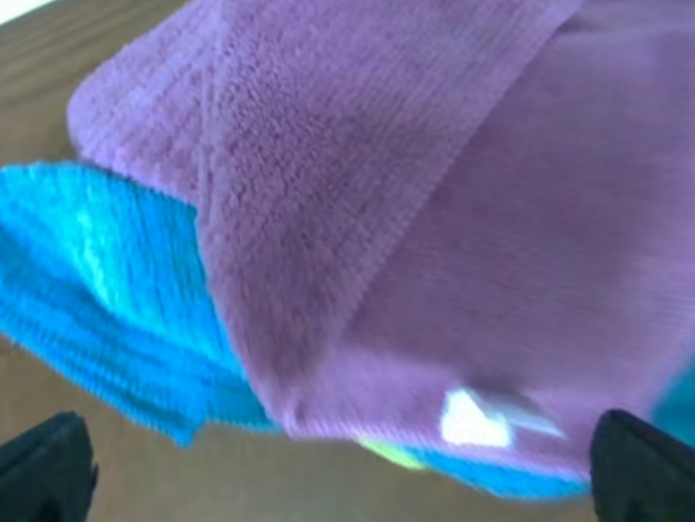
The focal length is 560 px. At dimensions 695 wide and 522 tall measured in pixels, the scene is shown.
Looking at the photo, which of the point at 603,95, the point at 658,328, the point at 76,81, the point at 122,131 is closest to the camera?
the point at 658,328

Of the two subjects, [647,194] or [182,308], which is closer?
[647,194]

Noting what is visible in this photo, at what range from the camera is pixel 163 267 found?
18.2 cm

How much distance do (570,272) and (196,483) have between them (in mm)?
154

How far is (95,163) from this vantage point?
0.610ft

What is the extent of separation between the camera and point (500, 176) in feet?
0.524

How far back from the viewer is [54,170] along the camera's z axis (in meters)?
0.180

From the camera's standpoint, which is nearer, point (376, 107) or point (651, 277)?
point (651, 277)

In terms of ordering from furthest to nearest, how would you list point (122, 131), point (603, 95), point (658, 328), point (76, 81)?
1. point (76, 81)
2. point (122, 131)
3. point (603, 95)
4. point (658, 328)

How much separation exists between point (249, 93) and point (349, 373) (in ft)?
0.302

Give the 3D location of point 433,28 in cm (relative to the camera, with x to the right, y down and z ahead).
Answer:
(2.8, -7.6, 18.1)

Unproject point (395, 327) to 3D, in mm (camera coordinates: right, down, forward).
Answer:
(13, 18, 154)

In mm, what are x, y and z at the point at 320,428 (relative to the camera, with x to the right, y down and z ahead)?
(-8, 46, 155)

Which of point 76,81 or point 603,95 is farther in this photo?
point 76,81

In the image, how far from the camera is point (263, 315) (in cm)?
16.0

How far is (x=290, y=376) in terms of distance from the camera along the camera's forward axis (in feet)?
0.512

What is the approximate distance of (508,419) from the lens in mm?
147

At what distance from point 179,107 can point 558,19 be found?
0.427 ft

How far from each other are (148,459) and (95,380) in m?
0.042

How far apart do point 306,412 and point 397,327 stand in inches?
1.38

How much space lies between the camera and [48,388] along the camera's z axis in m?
0.226

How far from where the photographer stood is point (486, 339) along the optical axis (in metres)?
0.148

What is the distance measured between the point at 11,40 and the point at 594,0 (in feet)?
0.878
